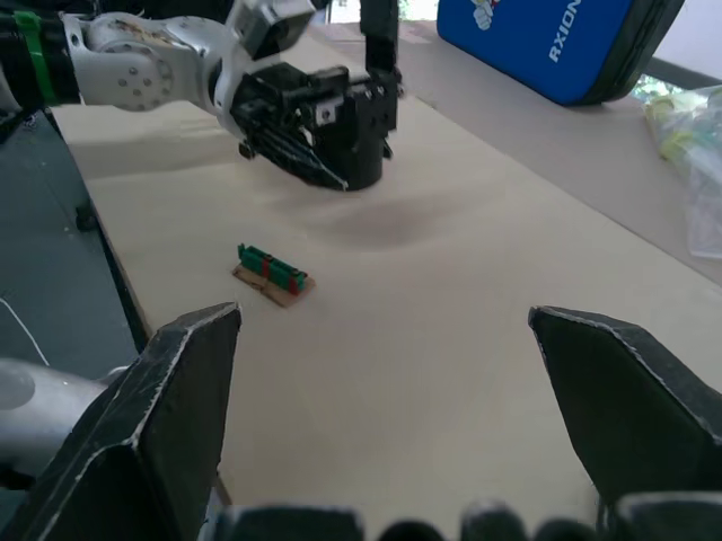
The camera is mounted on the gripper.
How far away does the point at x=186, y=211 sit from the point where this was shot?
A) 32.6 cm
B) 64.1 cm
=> A) 32.6 cm
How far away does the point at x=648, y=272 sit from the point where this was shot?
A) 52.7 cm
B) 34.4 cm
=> B) 34.4 cm
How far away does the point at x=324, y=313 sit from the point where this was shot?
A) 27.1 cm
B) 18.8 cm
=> A) 27.1 cm
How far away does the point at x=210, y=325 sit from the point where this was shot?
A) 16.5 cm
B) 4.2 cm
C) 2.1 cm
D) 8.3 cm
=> D) 8.3 cm
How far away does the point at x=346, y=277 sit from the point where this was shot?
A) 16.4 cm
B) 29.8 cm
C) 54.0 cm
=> B) 29.8 cm
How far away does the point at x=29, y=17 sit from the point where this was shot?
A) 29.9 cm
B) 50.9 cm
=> A) 29.9 cm
